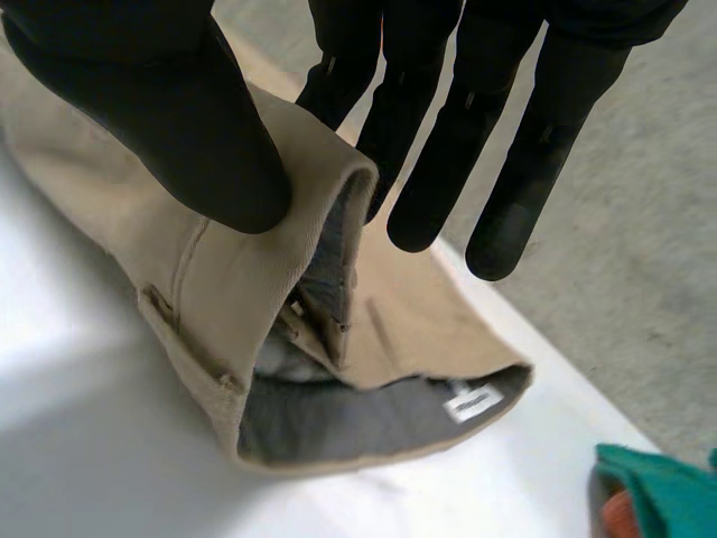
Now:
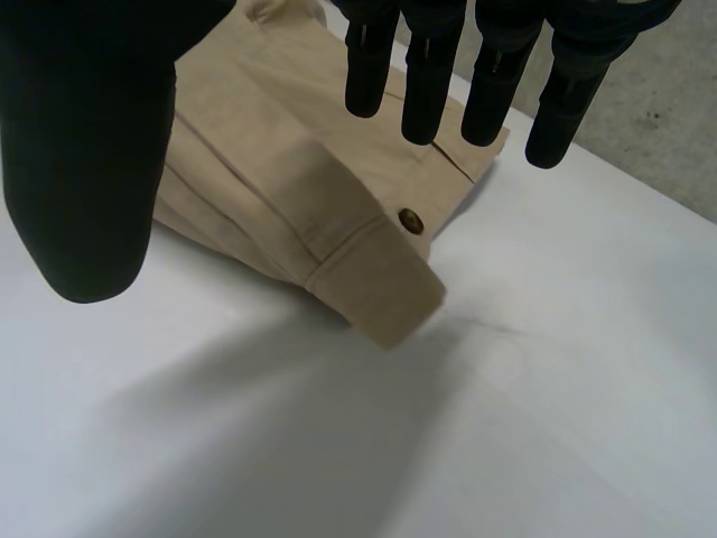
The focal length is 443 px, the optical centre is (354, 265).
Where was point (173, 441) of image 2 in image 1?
out of view
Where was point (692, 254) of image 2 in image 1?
[546, 386]
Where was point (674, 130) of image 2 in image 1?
[539, 263]
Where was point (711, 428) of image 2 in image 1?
out of view
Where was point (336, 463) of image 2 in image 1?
out of view
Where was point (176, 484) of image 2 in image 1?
out of view
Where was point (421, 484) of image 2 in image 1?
out of view
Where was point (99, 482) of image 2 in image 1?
out of view
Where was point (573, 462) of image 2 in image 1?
out of view
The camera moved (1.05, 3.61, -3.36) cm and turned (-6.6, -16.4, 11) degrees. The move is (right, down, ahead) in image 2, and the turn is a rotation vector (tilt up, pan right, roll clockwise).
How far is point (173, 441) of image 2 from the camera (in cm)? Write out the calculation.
In image 1: out of view, so can't triangulate
Depth ≈ 15.5 cm
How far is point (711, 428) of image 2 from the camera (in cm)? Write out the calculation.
In image 1: out of view, so can't triangulate
Depth ≈ 23.8 cm
